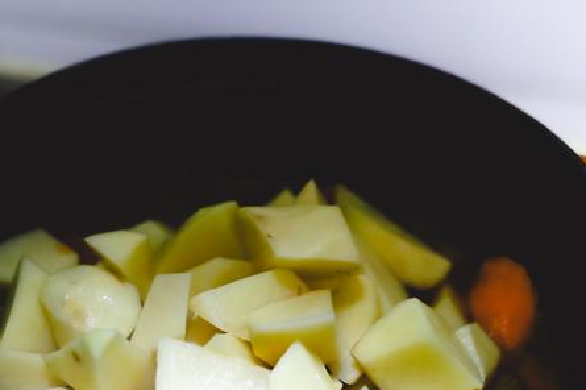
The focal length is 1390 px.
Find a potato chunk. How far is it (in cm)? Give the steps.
Location: (415, 355)
Edges: (365, 334), (481, 381)
Size in pixels = √((481 - 365)² + (381 - 334)²) = 125 px
Real size ≈ 3.8 cm
Distance = focal length · real size / size in pixels = 1390 · 3.8 / 125 = 42.3 cm
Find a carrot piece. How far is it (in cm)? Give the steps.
Location: (505, 302)
Edges: (497, 257), (512, 349)
Size in pixels = √((512 - 497)² + (349 - 257)²) = 93 px
Real size ≈ 3.1 cm
Distance = focal length · real size / size in pixels = 1390 · 3.1 / 93 = 46.3 cm
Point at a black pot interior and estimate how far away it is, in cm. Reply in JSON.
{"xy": [249, 156], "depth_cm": 49.4}
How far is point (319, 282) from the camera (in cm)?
45.6
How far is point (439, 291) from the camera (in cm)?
47.3
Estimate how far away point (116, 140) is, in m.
0.477
